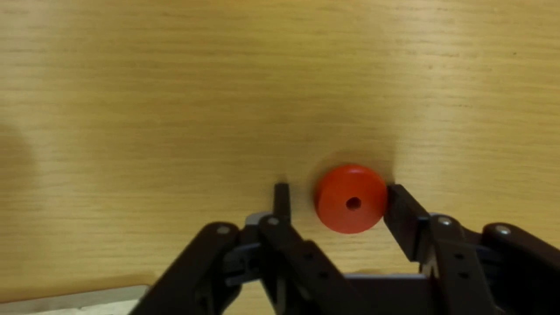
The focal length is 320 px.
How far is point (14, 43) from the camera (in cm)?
13.5
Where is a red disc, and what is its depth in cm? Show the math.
Position in the image: (351, 189)
Edge pixels: (314, 199), (386, 199)
Apparent size = 386 - 314 = 72 px
Real size ≈ 3.6 cm
Depth = focal length · real size / apparent size = 320 · 3.6 / 72 = 16.0 cm
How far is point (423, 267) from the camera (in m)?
0.124
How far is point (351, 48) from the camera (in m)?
0.143
